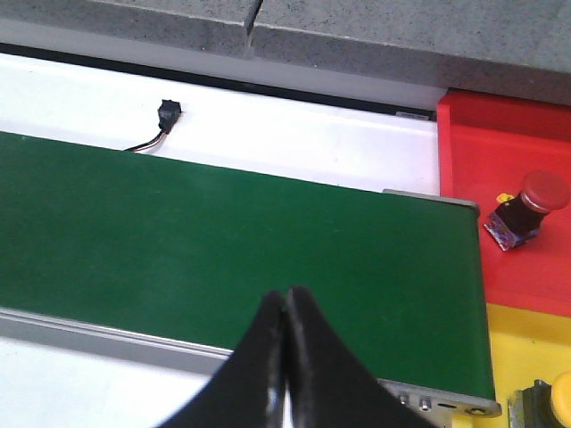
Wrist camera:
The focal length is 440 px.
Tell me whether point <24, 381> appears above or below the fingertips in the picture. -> Point <24, 381> appears below the fingertips in the picture.
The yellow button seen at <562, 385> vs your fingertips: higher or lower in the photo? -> The yellow button seen at <562, 385> is lower in the photo.
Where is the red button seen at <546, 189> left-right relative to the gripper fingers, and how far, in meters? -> 0.210 meters right, approximately.
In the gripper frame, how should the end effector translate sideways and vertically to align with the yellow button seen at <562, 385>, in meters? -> Move 0.169 meters right and 0.131 meters down.
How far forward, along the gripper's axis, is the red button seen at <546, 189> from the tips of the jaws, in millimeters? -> 247 millimeters from the fingertips.
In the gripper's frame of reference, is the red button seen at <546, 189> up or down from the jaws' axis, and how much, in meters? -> Move 0.045 meters down.
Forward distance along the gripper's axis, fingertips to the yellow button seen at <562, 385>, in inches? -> Looks like 4.7 inches.
